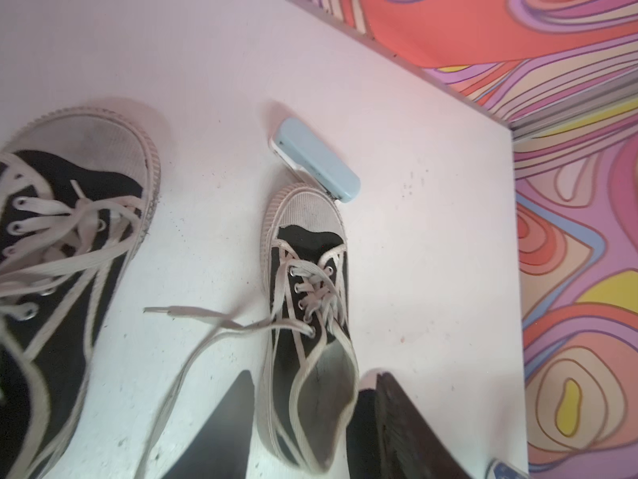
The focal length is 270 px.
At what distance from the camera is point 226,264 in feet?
0.852

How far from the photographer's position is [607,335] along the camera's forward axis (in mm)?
463

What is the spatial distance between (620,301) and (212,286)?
63.1cm

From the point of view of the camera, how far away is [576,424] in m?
0.482

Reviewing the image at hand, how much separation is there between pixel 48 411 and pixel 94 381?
0.074 m

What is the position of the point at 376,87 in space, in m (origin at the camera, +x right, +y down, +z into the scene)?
(0.082, -0.205, 0.385)

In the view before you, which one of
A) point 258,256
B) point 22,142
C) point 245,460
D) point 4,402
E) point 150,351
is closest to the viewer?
point 245,460

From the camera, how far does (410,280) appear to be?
1.257ft

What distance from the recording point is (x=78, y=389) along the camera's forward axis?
15.8 cm

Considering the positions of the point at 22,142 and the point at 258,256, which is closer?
the point at 22,142

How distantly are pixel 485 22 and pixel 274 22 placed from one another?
1.005 ft

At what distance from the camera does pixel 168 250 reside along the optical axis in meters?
0.234

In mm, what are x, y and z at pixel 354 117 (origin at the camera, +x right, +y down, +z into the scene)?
(47, -153, 359)

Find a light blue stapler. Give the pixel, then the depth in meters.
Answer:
[314, 159], 0.271 meters

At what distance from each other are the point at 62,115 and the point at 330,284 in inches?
9.25

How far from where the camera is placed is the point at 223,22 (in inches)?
10.97

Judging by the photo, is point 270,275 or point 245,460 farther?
point 270,275

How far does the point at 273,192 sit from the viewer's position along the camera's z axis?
0.291 metres
